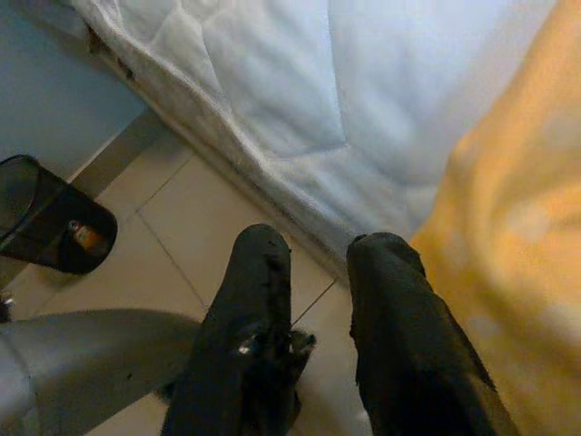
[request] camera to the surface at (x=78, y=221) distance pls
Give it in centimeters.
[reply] 93.4 centimeters
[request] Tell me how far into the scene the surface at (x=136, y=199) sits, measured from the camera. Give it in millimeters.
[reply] 1010 millimeters
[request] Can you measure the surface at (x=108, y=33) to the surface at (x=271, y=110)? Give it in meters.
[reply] 0.281 meters
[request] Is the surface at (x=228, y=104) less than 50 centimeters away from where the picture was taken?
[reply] yes
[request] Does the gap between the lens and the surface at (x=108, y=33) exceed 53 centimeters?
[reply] no
